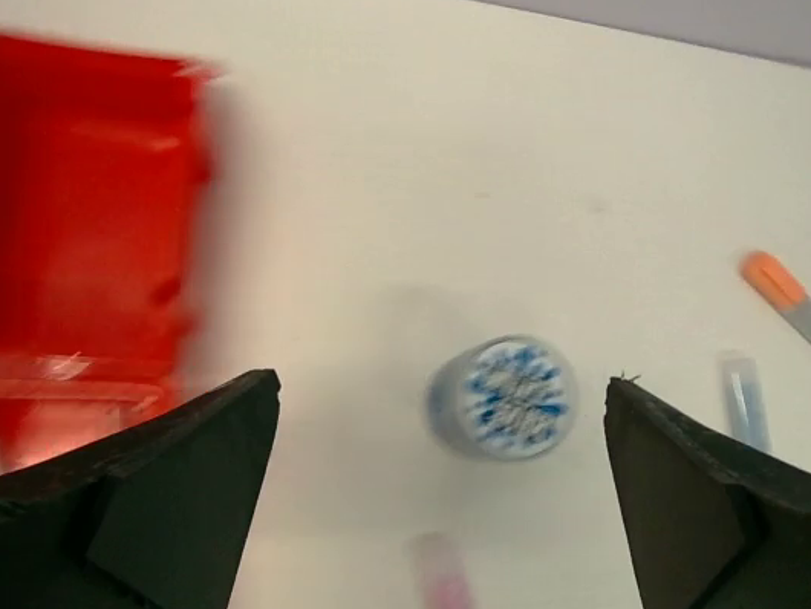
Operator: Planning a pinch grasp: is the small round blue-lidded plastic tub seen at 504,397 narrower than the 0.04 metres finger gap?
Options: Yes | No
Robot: No
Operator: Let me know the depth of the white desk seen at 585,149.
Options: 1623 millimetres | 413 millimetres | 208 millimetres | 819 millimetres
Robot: 413 millimetres
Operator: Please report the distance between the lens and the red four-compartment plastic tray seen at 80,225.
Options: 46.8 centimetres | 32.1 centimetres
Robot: 32.1 centimetres
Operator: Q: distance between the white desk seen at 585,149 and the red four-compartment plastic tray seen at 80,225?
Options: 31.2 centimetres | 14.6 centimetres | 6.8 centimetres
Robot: 31.2 centimetres
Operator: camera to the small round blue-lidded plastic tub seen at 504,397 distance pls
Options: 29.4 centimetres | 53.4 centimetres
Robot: 29.4 centimetres
